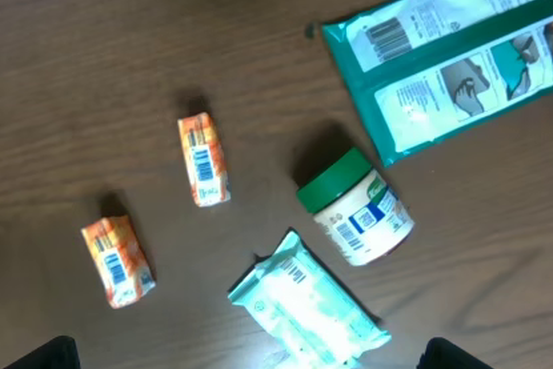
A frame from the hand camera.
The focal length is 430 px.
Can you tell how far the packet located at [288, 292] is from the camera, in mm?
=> 391 millimetres.
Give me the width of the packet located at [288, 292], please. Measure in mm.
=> 72 millimetres.
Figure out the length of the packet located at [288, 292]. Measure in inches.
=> 5 inches.
